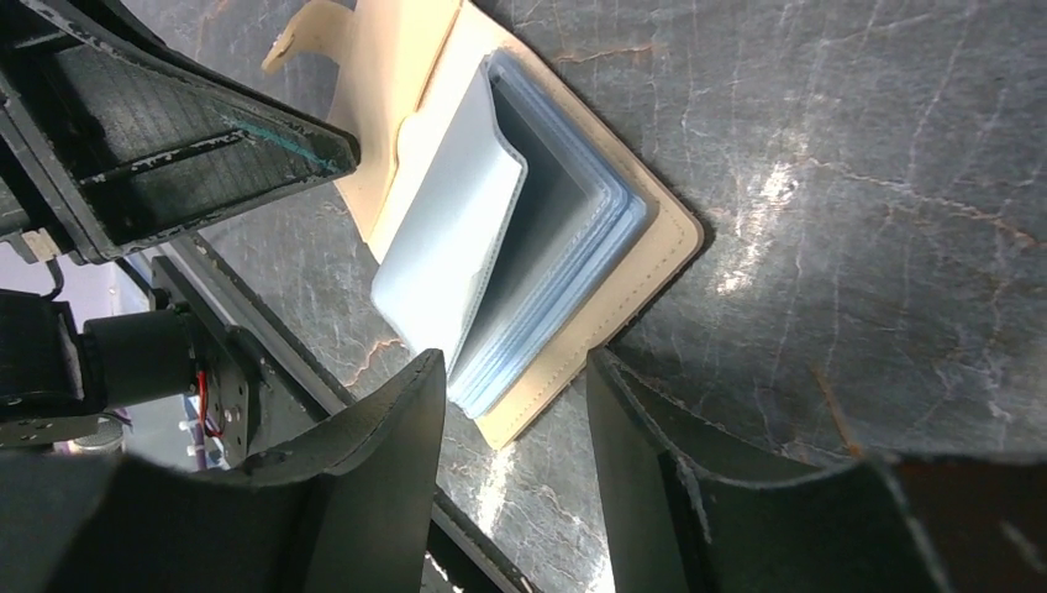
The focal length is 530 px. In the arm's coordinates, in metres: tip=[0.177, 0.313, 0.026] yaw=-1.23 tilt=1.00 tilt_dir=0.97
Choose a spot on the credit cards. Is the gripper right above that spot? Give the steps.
Credit cards: pixel (543, 266)
Going straight down, the gripper lands at: (545, 351)
Error right in the image ≈ 0.005 m
Error up in the image ≈ 0.026 m
Image right, in the arm's axes = (cos(yaw), sin(yaw)) = (cos(-1.23), sin(-1.23)) = (0.334, -0.942)
Image up, in the arm's axes = (-sin(yaw), cos(yaw)) = (0.942, 0.334)
Move = error right × image right + error up × image up = 0.005 × (0.334, -0.942) + 0.026 × (0.942, 0.334) = (0.026, 0.004) m
Goal = tip + move = (0.177, 0.313) + (0.026, 0.004) = (0.203, 0.317) m
Length of the move = √(0.026² + 0.004²) = 0.026 m
Lined up (within 0.02 m)? 0.026 ≥ 0.02, so no
